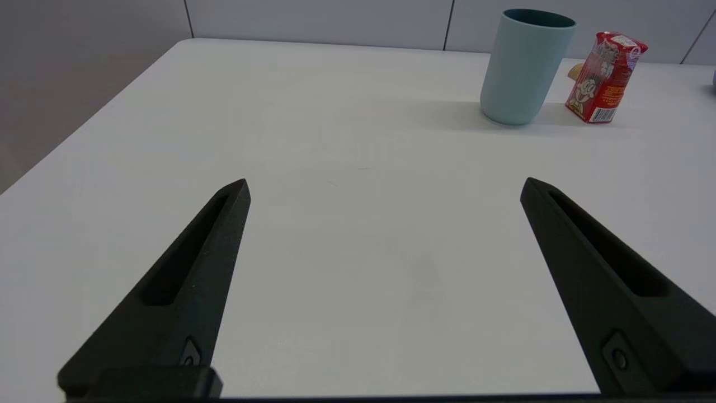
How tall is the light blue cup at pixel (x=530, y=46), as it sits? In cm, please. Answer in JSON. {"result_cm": 10.4}
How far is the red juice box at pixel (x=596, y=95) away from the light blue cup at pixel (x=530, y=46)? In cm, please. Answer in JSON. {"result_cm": 12.3}
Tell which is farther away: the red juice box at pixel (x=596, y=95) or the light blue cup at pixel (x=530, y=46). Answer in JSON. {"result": "red juice box"}
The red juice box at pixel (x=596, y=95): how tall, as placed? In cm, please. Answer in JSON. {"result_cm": 8.5}
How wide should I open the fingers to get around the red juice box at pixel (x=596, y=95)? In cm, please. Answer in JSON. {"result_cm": 5.0}
